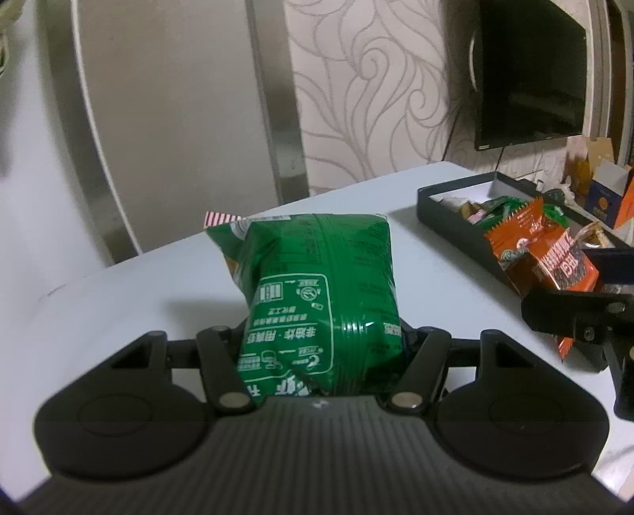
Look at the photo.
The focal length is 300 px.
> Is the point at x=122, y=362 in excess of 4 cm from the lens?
yes
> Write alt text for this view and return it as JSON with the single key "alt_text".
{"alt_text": "A green packet between black gripper fingers above a white table, with a black tray of wrapped snacks to the right."}
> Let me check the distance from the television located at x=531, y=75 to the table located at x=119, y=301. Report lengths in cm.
Approximately 104 cm.
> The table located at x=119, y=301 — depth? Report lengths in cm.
I'd estimate 29 cm.
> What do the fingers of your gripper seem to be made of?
Black plastic
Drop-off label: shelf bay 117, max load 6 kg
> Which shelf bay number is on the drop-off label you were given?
117
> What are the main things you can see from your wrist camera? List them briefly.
Green packet, white table, black tray of snacks, wall-mounted screen
